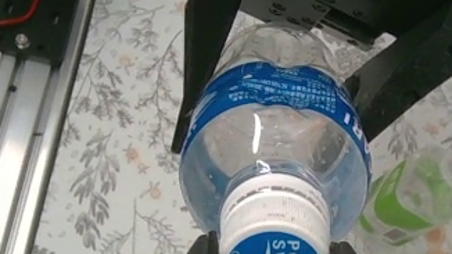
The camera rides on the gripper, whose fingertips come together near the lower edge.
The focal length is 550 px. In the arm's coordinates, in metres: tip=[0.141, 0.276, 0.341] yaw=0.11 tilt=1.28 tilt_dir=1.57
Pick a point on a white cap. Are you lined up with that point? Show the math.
White cap: at (275, 215)
Where the gripper would land if lowered straight down: (279, 252)
Offset right in the picture ≈ -0.007 m
Offset up in the picture ≈ 0.004 m
Picture right, in the arm's axes = (cos(yaw), sin(yaw)) = (cos(0.11), sin(0.11)) = (0.994, 0.110)
Picture up, in the arm's axes = (-sin(yaw), cos(yaw)) = (-0.110, 0.994)
Move = offset right × picture right + offset up × picture up = -0.007 × (0.994, 0.110) + 0.004 × (-0.110, 0.994) = (-0.007, 0.003) m
New position = tip + move = (0.141, 0.276) + (-0.007, 0.003) = (0.134, 0.279) m
Distance to move = √((-0.007)² + 0.003²) = 0.008 m
Lined up (within 0.02 m)? 0.008 < 0.02, so yes
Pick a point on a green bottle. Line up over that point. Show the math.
Green bottle: at (416, 199)
Where the gripper would land if lowered straight down: (279, 252)
Offset right in the picture ≈ 0.194 m
Offset up in the picture ≈ 0.120 m
Picture right, in the arm's axes = (cos(yaw), sin(yaw)) = (cos(0.11), sin(0.11)) = (0.994, 0.110)
Picture up, in the arm's axes = (-sin(yaw), cos(yaw)) = (-0.110, 0.994)
Move = offset right × picture right + offset up × picture up = 0.194 × (0.994, 0.110) + 0.120 × (-0.110, 0.994) = (0.180, 0.141) m
New position = tip + move = (0.141, 0.276) + (0.180, 0.141) = (0.321, 0.417) m
Distance to move = √(0.180² + 0.141²) = 0.229 m
Lined up before moving (within 0.02 m)? 0.229 ≥ 0.02, so no
